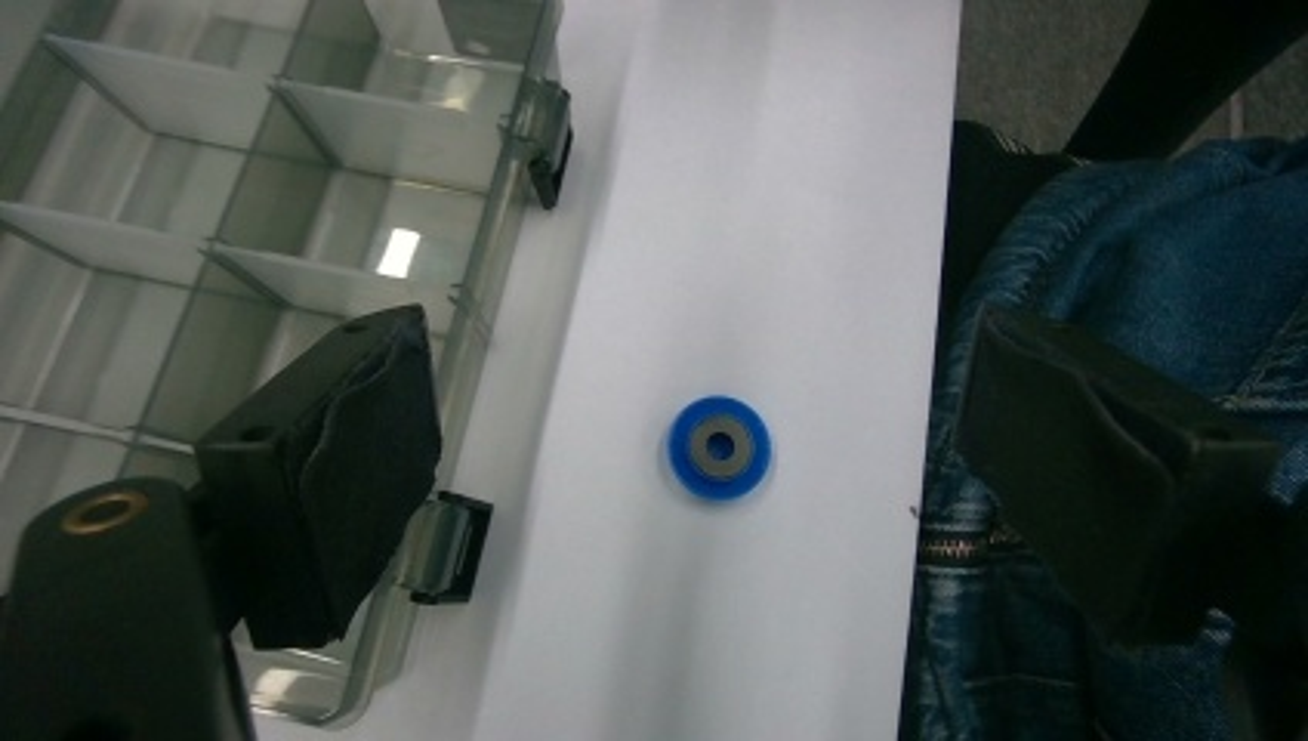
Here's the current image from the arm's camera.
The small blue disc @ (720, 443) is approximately 2.9cm in width.
